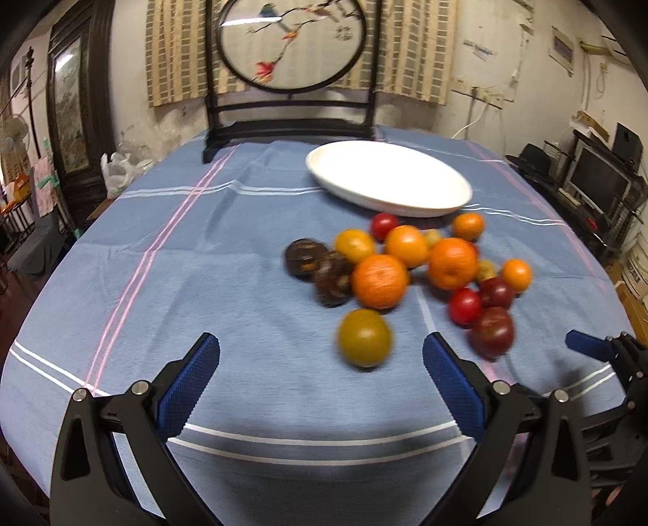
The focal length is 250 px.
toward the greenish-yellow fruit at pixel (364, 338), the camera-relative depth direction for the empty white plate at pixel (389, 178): closer
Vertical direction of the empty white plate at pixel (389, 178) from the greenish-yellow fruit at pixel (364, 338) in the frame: up
